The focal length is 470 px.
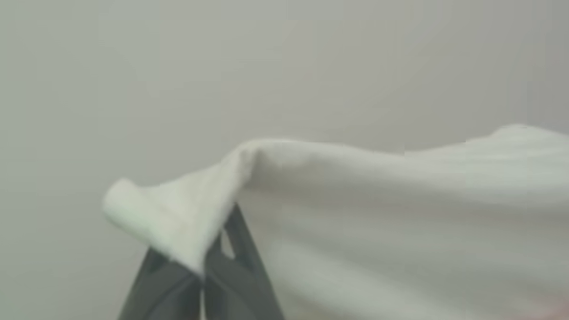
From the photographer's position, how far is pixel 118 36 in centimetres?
33.7

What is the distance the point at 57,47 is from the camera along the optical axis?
13.03 inches

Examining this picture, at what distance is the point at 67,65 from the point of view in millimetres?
335

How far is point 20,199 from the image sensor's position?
13.92 inches

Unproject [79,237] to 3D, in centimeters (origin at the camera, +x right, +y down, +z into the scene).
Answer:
(-16.9, 6.4, 36.9)

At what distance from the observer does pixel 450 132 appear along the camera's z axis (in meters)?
0.398

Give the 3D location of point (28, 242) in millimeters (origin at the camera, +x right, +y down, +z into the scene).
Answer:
(-212, 68, 364)

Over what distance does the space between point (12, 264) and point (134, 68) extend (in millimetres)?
197

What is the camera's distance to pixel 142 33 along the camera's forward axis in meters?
0.340

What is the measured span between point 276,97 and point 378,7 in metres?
0.101

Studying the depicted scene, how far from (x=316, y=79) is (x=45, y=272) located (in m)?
0.276

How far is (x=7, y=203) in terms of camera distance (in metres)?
0.353

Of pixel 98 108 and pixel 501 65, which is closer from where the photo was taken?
pixel 98 108

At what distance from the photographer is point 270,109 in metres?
0.368

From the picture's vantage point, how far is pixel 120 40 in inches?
13.30

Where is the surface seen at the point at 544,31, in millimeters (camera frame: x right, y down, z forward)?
(201, -101, 391)

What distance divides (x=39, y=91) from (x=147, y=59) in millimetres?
87

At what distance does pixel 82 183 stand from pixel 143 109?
0.079 metres

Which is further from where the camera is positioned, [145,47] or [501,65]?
[501,65]

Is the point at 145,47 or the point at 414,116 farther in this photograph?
the point at 414,116

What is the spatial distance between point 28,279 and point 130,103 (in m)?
0.179
